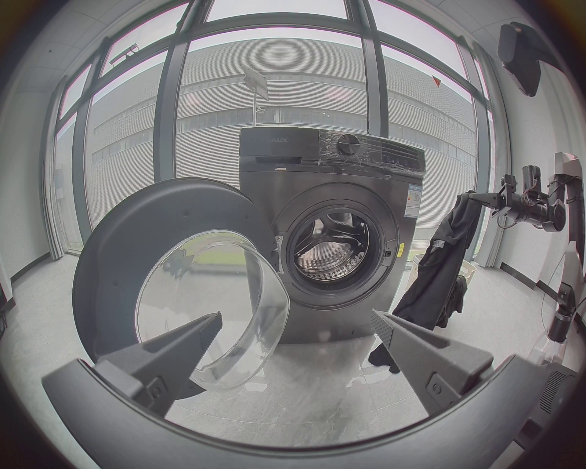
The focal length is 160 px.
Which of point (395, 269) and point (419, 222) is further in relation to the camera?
point (419, 222)

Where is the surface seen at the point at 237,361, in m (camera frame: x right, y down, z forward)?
(-0.122, 0.280, 0.283)

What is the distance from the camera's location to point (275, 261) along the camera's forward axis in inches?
17.14

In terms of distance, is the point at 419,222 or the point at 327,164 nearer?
the point at 327,164

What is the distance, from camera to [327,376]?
489mm

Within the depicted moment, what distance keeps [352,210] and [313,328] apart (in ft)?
1.614

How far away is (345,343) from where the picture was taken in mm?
638

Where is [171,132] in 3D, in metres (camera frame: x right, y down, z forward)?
(-0.857, -0.722, 0.825)

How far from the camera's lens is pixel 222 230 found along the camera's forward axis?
0.265m

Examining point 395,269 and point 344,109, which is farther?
point 344,109

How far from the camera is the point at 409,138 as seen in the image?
0.932 m

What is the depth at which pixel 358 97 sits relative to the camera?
85.8 cm

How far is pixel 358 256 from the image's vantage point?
62.6 centimetres

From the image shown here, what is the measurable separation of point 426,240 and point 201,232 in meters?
1.755

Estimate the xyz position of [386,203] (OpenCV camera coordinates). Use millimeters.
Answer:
(291, -98, 447)

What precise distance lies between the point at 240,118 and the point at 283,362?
4.598ft

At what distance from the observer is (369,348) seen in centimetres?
59.6

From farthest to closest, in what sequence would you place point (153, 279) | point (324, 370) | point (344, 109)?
point (344, 109)
point (324, 370)
point (153, 279)

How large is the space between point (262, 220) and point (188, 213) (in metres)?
0.175

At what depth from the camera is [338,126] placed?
36.50 inches

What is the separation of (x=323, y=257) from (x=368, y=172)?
0.505m

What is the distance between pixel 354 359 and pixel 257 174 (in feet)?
2.650

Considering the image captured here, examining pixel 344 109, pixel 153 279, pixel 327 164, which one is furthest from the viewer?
pixel 344 109
